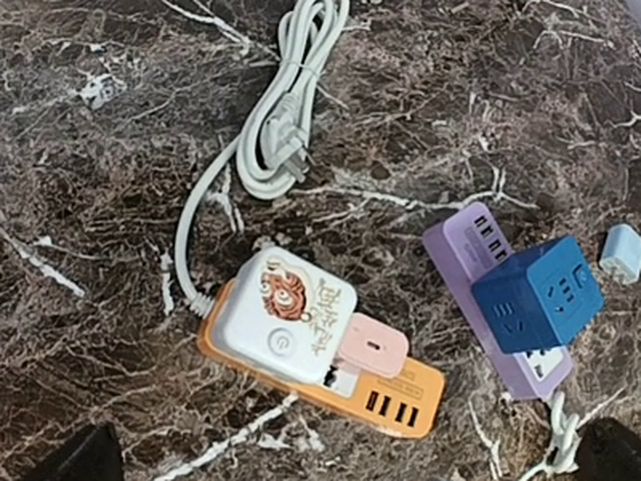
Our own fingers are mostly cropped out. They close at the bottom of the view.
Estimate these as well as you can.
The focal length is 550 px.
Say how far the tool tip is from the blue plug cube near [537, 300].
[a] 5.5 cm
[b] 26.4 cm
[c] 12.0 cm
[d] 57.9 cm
b
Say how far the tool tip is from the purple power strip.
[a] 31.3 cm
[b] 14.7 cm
a
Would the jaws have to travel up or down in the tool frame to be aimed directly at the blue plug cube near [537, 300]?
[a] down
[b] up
a
